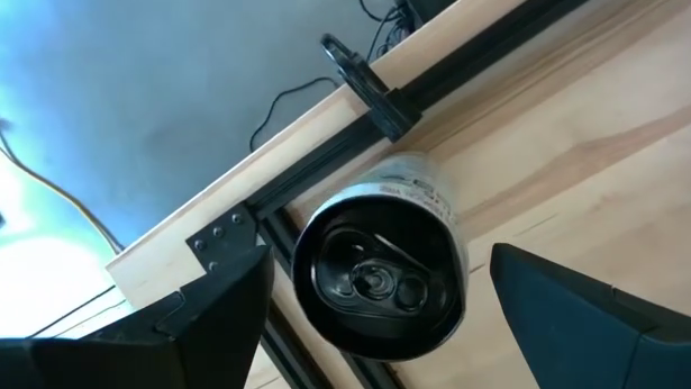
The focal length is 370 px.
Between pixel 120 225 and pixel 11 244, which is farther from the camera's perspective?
pixel 11 244

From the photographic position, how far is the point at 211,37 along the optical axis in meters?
1.195

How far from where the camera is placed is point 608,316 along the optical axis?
63 mm

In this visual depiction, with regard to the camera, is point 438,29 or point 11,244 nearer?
point 438,29

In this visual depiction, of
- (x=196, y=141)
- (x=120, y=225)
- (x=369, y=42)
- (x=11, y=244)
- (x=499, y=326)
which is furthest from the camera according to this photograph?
(x=11, y=244)

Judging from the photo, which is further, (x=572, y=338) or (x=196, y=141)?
(x=196, y=141)

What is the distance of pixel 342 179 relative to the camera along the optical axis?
270 millimetres

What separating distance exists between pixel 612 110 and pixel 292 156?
212 mm

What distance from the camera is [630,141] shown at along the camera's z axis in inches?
8.67

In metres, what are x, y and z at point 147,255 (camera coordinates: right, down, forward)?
(-0.174, 0.054, 0.321)

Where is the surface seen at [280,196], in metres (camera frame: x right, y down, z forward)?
(-0.047, 0.001, 0.266)

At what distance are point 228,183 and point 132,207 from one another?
1.312m

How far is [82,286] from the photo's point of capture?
151.1 centimetres

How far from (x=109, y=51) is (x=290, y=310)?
141.9 centimetres

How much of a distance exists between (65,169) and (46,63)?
1.302ft

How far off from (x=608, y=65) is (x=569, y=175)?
0.070 metres

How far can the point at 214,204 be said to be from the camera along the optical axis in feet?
0.969

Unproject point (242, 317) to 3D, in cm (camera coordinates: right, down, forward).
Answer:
(-2.3, 2.8, 8.3)

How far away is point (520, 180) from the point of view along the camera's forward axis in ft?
0.788

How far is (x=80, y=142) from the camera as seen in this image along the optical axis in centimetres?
140.1

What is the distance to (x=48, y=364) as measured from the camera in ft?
0.121

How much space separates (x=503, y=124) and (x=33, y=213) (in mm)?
1903

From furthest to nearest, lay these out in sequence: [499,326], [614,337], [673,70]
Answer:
1. [499,326]
2. [673,70]
3. [614,337]
